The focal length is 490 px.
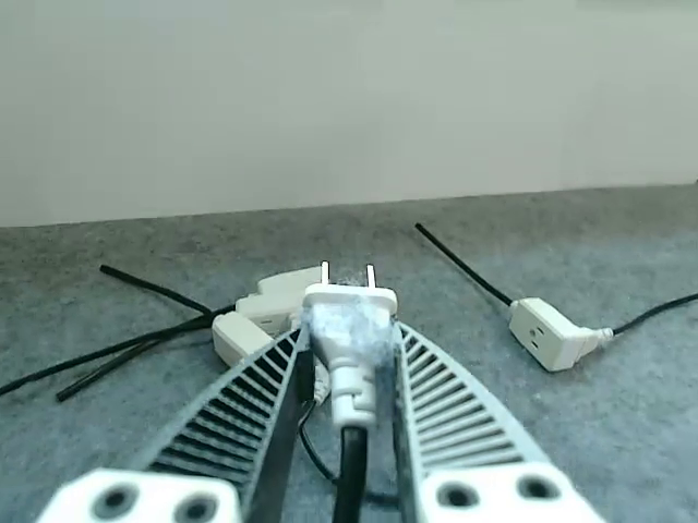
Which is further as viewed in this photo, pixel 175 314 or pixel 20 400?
pixel 175 314

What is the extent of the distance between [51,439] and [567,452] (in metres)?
0.273

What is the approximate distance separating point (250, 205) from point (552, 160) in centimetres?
32.9

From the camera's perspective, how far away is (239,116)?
1.410 ft

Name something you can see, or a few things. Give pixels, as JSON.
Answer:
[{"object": "plug", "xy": [344, 320]}]

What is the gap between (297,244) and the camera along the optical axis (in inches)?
16.88

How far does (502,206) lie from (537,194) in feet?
0.193

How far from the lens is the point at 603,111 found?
52.2 centimetres

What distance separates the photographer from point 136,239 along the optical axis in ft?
1.379

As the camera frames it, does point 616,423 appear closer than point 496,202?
Yes

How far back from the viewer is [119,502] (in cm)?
7.1

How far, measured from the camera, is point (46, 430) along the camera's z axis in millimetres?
258

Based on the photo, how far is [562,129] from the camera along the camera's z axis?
521 mm

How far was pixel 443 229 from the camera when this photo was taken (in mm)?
471

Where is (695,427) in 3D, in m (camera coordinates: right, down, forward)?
(0.204, 0.099, 0.289)

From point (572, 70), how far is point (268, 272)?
35.8cm

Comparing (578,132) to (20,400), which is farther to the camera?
(578,132)

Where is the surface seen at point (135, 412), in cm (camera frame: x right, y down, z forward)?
(-11.7, 8.4, 27.3)
